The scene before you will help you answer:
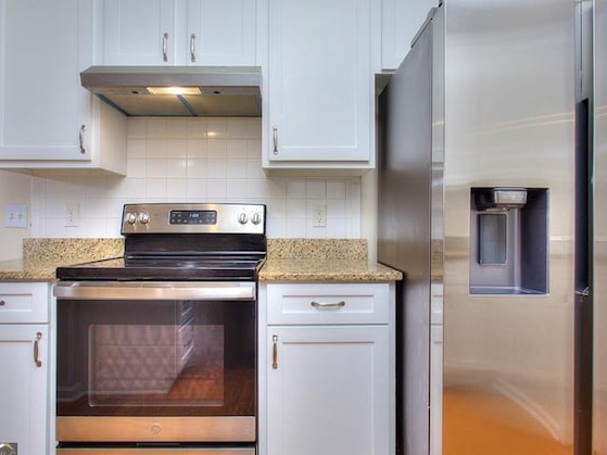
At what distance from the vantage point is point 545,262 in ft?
3.49

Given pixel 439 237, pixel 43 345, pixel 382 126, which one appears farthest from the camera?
pixel 382 126

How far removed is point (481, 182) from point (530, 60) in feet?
1.33

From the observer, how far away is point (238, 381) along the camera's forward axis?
1268mm

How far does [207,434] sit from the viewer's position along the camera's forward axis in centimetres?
127

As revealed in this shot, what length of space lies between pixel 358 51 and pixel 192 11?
0.76 meters

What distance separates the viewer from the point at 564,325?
1.07 metres

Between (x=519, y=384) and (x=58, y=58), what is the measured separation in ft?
7.10

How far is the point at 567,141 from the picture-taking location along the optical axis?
1.05m

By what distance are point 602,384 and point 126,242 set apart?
2.01 meters

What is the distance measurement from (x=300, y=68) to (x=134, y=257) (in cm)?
121

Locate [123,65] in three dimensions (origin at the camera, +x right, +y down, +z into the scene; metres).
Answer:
(-0.80, -0.71, 1.45)

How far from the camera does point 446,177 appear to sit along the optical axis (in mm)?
1023

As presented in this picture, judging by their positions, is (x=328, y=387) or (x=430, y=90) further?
(x=328, y=387)

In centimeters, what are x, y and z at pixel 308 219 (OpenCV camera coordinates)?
(3, -4, 183)

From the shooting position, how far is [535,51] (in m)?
1.04

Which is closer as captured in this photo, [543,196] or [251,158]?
[543,196]

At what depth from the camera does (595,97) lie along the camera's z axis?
1064mm

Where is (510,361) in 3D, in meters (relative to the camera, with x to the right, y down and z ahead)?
(0.63, 0.41, 1.06)

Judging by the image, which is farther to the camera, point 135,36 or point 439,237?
point 135,36

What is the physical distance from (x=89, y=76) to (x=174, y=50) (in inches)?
14.6

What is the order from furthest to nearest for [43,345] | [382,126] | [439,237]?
[382,126]
[43,345]
[439,237]

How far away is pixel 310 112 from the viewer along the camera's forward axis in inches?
58.2
